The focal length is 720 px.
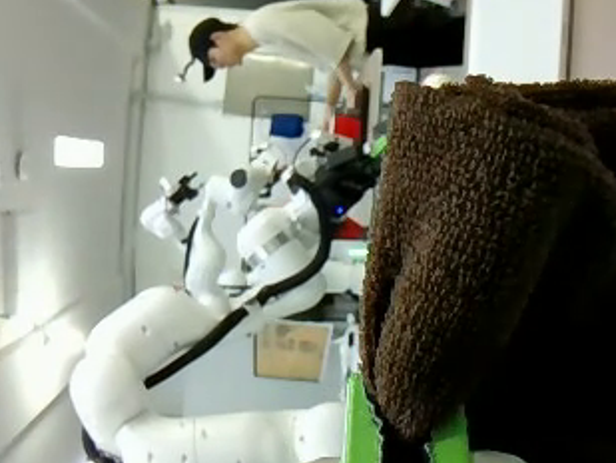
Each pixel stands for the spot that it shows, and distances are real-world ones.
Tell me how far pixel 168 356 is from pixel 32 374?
3325mm

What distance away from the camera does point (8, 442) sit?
3662 millimetres

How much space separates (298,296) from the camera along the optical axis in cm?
126.6

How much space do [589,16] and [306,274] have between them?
2.318ft

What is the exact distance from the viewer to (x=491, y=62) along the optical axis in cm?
77.8

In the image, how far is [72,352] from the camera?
15.899 feet

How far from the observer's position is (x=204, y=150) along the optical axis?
637.7cm

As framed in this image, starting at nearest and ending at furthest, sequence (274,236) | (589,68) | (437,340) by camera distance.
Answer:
1. (437,340)
2. (589,68)
3. (274,236)

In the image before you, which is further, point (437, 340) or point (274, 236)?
point (274, 236)

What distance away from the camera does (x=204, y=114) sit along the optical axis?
252.31 inches

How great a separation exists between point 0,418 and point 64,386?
1.105 m

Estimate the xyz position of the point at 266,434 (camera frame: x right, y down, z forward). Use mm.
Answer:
(-61, 281, 989)

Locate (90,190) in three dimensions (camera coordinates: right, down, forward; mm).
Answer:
(-1563, -282, 5082)

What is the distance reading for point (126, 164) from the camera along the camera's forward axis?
605.3 centimetres

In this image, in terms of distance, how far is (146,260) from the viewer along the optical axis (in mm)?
6142

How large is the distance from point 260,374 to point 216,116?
11.086ft

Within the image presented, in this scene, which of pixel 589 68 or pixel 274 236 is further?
pixel 274 236

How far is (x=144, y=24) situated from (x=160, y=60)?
1.180 feet

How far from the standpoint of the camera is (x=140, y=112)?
6190 millimetres

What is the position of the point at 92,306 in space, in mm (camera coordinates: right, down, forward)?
(-1598, 557, 5240)

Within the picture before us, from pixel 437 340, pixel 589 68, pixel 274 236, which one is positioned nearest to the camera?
pixel 437 340

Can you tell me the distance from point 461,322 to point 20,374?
4.179 metres
